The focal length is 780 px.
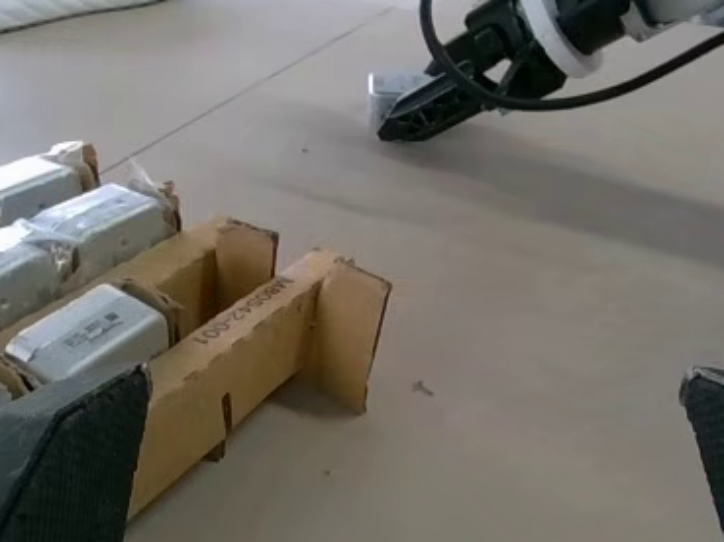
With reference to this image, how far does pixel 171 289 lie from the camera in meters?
0.252

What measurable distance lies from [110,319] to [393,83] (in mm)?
255

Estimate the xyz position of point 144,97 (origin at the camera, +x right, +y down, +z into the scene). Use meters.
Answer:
(-0.128, -0.102, 0.461)

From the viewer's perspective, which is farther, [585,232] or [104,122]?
[104,122]

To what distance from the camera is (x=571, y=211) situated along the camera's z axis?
0.362 meters

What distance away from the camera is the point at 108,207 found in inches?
10.18

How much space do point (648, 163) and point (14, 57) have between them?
15.82 inches

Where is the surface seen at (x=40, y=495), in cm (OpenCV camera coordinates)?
(-2.9, 2.0, 6.7)

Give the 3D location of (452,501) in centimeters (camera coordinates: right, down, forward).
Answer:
(2.5, 6.4, 21.3)

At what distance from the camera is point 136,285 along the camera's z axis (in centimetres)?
23.3

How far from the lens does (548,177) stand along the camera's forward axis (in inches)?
15.35

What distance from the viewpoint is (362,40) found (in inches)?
22.46

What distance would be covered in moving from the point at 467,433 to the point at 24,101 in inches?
13.70

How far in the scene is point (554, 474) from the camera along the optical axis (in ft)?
0.736

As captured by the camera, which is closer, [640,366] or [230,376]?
[230,376]

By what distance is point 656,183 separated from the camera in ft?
1.277

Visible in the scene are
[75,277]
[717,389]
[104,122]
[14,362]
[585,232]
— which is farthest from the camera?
[104,122]

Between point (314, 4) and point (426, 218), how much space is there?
36.1 centimetres

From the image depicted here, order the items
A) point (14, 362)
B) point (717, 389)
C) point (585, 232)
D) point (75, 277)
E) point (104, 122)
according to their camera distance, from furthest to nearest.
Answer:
point (104, 122), point (585, 232), point (75, 277), point (14, 362), point (717, 389)

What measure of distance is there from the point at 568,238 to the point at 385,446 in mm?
154

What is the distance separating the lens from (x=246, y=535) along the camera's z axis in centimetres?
19.9

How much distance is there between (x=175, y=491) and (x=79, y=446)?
0.141 m

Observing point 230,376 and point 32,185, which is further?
point 32,185
